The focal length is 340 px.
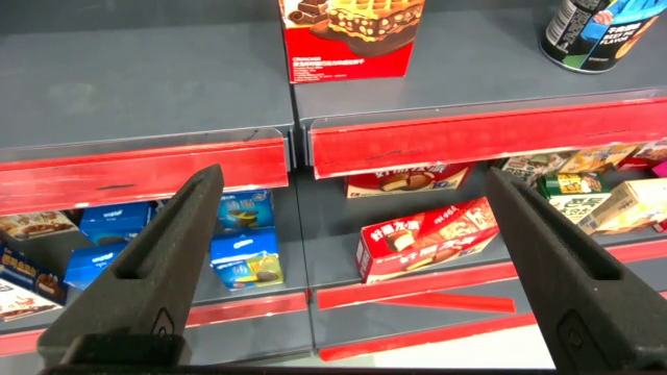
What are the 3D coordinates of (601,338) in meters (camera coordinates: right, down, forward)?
(0.055, 0.031, 0.068)

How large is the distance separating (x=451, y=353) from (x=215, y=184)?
936 mm

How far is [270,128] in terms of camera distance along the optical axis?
0.247 meters

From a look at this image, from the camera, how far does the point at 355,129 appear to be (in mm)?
249

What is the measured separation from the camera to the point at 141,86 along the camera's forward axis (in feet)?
0.886

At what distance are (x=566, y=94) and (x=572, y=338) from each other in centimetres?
25.8

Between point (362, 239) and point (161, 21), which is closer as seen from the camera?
point (161, 21)

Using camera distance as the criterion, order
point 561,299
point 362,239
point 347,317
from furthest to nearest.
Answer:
point 347,317 → point 362,239 → point 561,299

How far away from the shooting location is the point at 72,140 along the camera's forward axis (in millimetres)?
240

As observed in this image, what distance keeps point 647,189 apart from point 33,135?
77.8 centimetres

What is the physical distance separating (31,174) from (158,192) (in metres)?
0.082

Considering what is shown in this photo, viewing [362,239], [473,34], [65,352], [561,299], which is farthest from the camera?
[362,239]

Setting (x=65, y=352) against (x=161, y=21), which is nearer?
(x=65, y=352)

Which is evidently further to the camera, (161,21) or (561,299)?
(161,21)

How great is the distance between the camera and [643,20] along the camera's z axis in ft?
0.817

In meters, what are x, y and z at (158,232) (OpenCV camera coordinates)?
(-0.045, 0.012, 0.088)

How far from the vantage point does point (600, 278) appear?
0.260 feet

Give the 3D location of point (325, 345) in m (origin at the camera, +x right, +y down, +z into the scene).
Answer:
(-0.014, 0.344, 0.735)

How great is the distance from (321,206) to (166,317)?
0.598 metres

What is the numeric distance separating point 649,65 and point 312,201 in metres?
0.519

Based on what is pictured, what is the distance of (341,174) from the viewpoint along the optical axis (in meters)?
0.265

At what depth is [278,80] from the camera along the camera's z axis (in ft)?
0.900

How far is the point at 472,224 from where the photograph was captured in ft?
1.755
